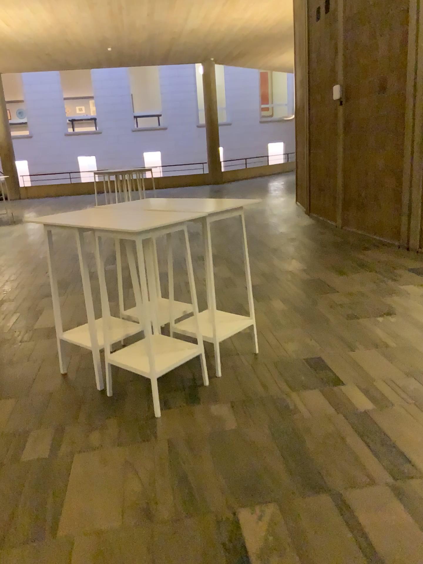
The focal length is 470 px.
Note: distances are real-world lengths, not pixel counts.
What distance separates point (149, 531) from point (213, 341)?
145 cm

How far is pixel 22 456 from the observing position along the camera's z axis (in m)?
2.56

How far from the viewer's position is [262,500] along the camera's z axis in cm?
212

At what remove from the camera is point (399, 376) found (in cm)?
313

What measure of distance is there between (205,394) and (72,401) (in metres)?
0.88

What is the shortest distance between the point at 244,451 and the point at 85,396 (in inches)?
48.3

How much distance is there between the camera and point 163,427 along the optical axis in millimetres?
2727

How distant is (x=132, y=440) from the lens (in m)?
2.62

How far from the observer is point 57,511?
214 cm

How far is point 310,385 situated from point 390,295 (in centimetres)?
200

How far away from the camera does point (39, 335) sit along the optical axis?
434cm

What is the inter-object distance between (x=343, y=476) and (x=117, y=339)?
1.81 meters

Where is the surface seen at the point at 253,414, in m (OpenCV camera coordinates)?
(0.26, 0.83, 2.80)

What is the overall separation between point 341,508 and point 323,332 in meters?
2.00

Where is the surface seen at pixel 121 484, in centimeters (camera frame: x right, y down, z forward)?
(-44, 102, 228)

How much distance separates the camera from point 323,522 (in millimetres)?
1975

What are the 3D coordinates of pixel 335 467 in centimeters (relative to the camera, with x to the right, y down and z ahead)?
(61, 94, 231)

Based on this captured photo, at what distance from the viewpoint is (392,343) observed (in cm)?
363
